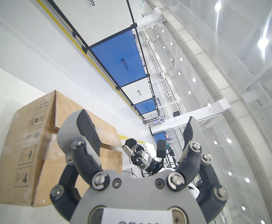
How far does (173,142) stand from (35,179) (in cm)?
1024.9

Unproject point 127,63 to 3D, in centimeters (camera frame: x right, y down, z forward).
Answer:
(-31.0, -127.6, 262.3)

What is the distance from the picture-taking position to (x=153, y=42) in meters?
10.799

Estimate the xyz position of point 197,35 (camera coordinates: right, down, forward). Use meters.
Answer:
(5.026, -6.597, 8.284)

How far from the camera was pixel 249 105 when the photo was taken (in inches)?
251.00

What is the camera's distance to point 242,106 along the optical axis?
21.499 feet

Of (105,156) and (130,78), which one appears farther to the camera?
(130,78)

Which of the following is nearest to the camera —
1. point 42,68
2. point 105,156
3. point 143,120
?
point 105,156

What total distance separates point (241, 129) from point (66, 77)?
9308 millimetres

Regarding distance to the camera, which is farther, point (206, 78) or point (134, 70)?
point (206, 78)

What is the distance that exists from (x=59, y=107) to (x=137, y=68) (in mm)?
2909

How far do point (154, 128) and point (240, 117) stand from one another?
5840mm

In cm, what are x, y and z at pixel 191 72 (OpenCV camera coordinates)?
(480.0, -362.8, 923.5)

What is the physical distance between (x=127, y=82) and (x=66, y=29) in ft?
6.303

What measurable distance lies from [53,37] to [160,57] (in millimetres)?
10968

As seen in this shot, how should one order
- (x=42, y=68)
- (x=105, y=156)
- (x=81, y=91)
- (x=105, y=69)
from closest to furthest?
(x=105, y=156) < (x=42, y=68) < (x=81, y=91) < (x=105, y=69)

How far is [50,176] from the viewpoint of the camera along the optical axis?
0.175 metres

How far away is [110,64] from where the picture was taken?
8.329 feet

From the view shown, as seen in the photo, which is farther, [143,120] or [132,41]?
[143,120]

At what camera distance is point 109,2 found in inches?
58.73

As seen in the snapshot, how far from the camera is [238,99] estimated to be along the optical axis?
22.067ft

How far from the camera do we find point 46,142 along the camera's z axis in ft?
0.609

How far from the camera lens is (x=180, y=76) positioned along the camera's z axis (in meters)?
10.152
